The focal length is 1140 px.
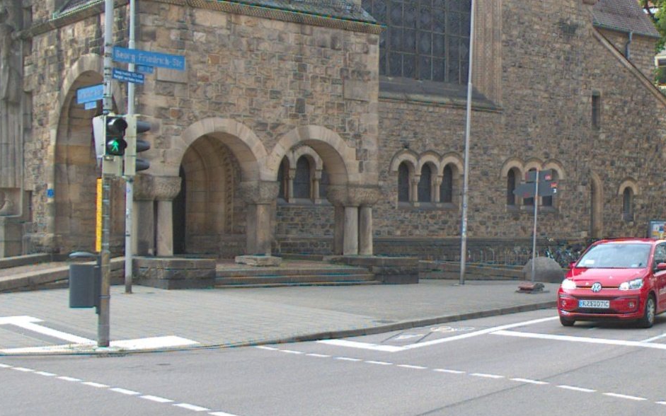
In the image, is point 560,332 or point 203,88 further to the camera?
point 203,88

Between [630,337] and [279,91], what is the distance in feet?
48.7

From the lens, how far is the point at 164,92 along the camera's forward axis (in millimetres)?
28133

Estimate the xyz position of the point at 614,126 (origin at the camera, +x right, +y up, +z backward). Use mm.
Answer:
(12251, 3417, -49016)

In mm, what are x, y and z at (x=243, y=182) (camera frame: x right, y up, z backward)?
(-2317, 640, -30321)

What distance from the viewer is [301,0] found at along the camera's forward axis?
3075 centimetres

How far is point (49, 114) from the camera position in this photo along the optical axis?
32.8 m

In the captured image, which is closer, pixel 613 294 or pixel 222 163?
pixel 613 294

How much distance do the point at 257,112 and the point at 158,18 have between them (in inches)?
133

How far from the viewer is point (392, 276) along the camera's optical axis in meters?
29.9

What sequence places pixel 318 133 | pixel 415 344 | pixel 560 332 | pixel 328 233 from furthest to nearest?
pixel 328 233 → pixel 318 133 → pixel 560 332 → pixel 415 344

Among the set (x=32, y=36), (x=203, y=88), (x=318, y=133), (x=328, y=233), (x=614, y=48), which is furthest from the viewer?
(x=614, y=48)

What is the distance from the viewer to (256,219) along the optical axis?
30.1 m

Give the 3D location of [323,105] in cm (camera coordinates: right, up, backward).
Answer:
(-23, 262, -3076)

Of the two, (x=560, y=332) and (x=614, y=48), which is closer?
(x=560, y=332)

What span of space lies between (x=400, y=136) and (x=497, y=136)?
15.3ft

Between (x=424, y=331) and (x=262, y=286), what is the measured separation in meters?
9.00

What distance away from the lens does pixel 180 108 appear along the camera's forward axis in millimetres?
28371

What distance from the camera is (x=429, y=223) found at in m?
41.7

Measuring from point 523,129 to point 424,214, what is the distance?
5.93m

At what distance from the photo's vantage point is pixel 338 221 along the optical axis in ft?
104

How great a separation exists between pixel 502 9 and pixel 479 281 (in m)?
14.8

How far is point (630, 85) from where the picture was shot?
49.6 m
